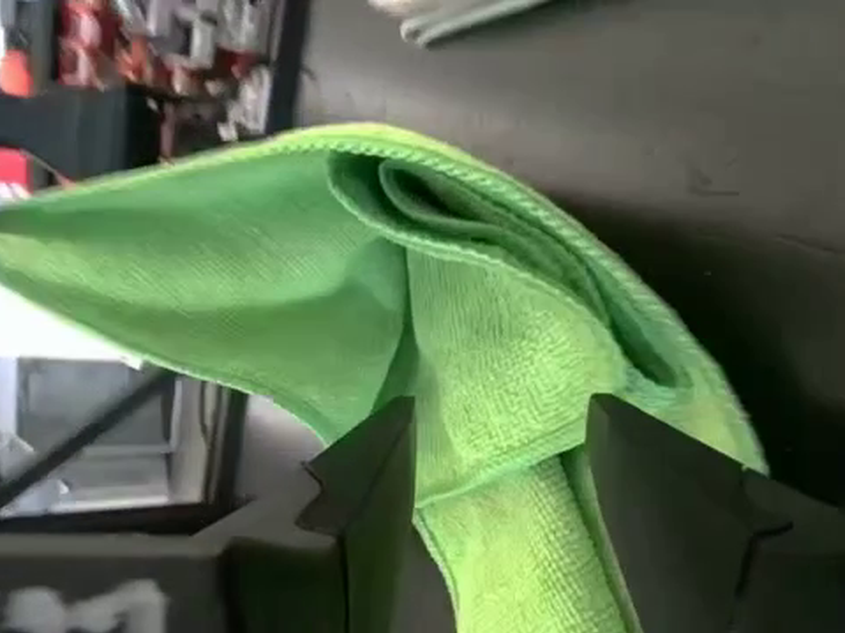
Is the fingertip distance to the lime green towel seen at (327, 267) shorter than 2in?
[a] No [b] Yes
[a]
